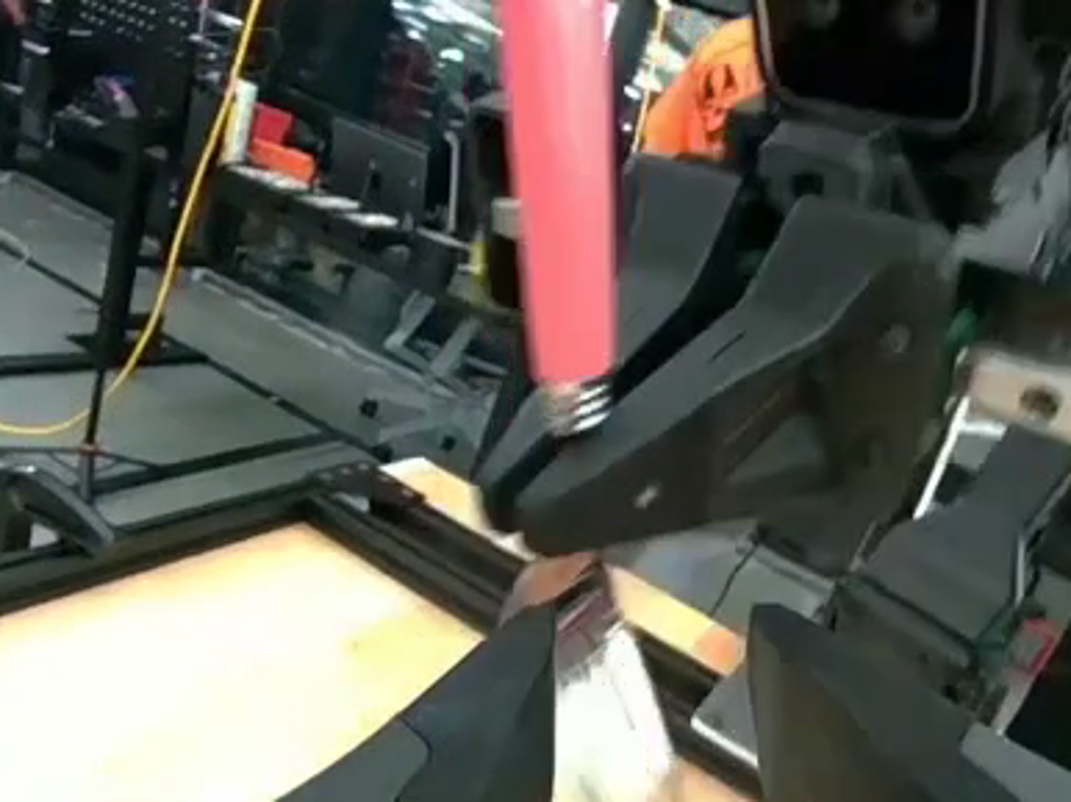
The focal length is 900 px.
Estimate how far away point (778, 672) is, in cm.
9.2
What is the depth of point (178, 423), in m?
2.667
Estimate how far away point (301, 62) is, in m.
3.580
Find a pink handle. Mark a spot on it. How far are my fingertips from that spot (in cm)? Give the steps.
Where the fingertips would meet: at (649, 640), depth: about 11.0 cm
Pink handle: at (561, 353), depth: about 12.6 cm
Ahead = object depth - fingertip depth = 12.6 - 11.0 = 1.6 cm
Right of the fingertips: about -1.1 cm
Down from the fingertips: about -3.7 cm
Distance = sqrt(ahead^2 + right^2 + down^2) = sqrt(1.6^2 + (-1.1)^2 + (-3.7)^2) = 4.2 cm
